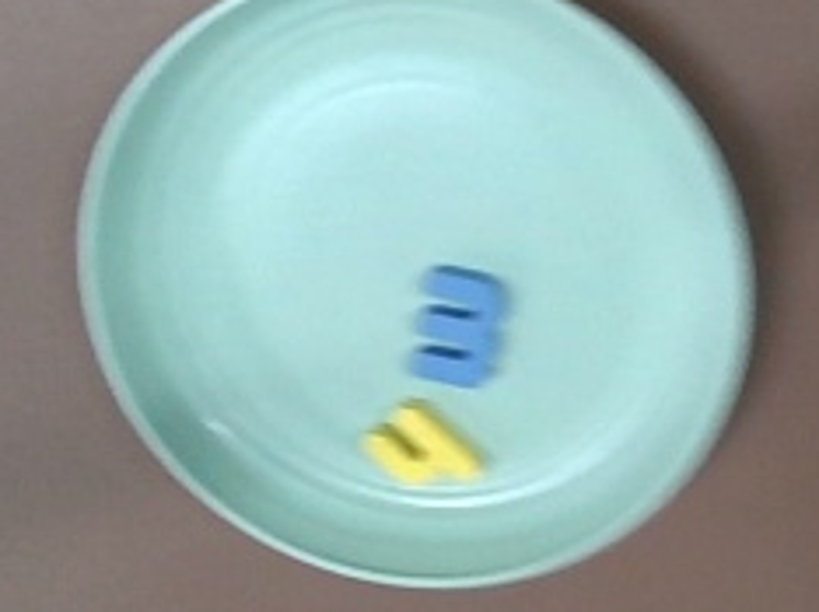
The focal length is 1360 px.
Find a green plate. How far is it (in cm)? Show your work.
Location: (365, 124)
Edge pixels: (82, 272), (750, 272)
Span in the image = 750 - 82 = 668 px
Actual span ≈ 19.9 cm
Distance from the camera = focal length × actual span / span in the image = 1360 × 19.9 / 668 = 40.5 cm
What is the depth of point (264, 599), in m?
0.472
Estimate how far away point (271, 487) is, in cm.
44.0
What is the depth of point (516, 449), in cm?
43.6
